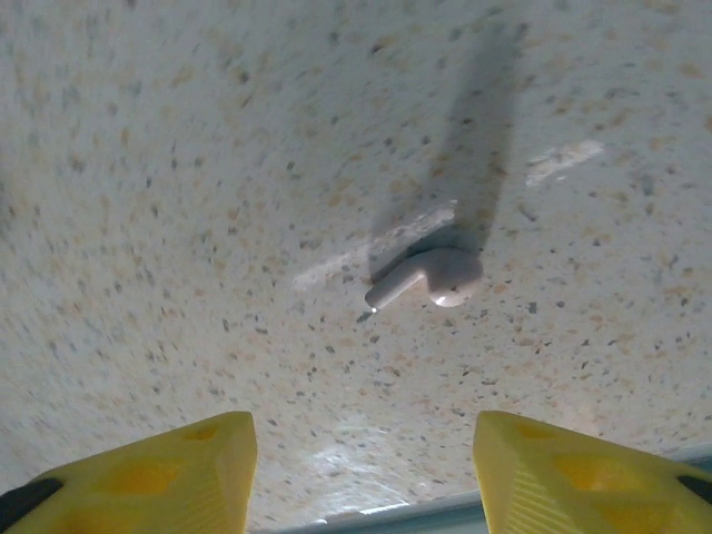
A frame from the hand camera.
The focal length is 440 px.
### Report the distance the wireless bluetooth earbuds seen at (428, 278) lies ahead of the fingertips along the gripper's heading.
1.3 inches

### Where does the wireless bluetooth earbuds seen at (428, 278) sit laterally compared with the fingertips?
right by 0.7 inches

### camera view, up or down, to get the fingers pointed at the wireless bluetooth earbuds seen at (428, 278)
up

